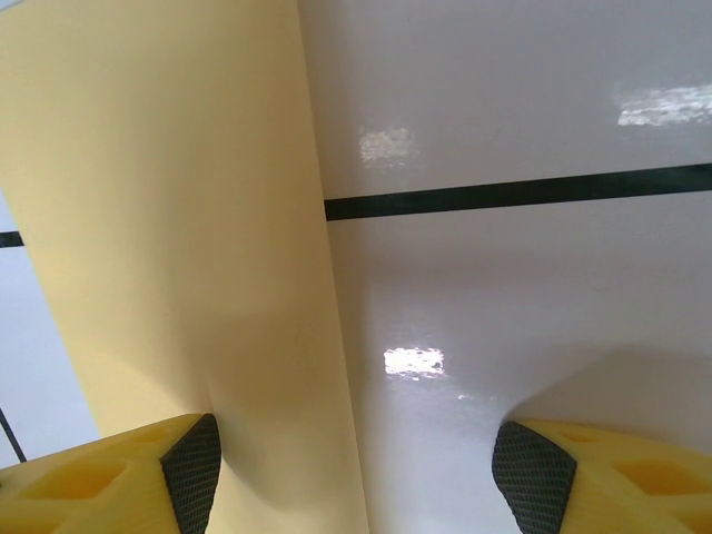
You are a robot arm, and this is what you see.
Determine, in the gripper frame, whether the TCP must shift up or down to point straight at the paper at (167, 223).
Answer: up
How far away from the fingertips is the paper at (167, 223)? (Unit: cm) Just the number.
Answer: 5.9
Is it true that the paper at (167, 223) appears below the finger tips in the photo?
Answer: no
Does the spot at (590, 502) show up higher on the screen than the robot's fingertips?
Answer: no
